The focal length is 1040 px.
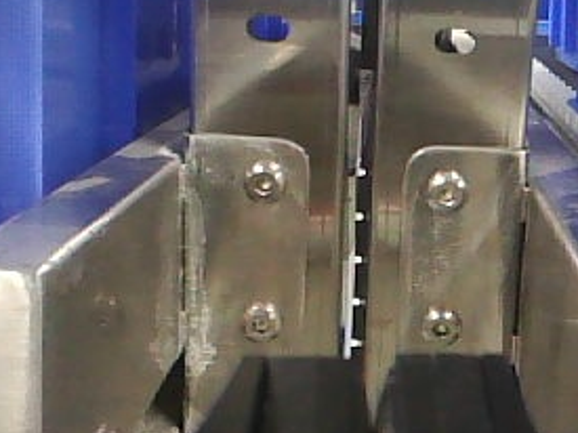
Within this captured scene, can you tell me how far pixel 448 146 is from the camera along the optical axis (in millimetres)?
331

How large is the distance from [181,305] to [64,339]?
11.5 centimetres

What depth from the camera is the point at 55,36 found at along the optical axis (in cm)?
31.4

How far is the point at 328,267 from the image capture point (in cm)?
34.9

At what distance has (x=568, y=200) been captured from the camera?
0.310 meters

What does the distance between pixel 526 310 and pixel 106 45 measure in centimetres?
16.8

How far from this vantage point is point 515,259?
1.119 ft

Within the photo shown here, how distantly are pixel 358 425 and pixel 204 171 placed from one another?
244 mm

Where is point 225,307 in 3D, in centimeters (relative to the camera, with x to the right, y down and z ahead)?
(-2.1, 3.0, 35.3)

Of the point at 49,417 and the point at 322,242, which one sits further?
the point at 322,242

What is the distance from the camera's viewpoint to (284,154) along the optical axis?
334 millimetres

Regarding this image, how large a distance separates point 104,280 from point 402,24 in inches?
4.79

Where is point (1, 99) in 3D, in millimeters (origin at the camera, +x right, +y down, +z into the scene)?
(-80, -33, 296)

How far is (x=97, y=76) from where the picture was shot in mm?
354

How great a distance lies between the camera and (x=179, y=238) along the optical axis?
34.1 cm

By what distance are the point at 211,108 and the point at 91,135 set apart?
1.82 inches

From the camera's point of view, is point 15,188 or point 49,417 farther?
point 15,188

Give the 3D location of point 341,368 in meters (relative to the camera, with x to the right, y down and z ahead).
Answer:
(0.005, 0.015, 0.108)

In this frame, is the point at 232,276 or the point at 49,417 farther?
the point at 232,276

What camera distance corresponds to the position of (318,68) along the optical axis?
12.81 inches
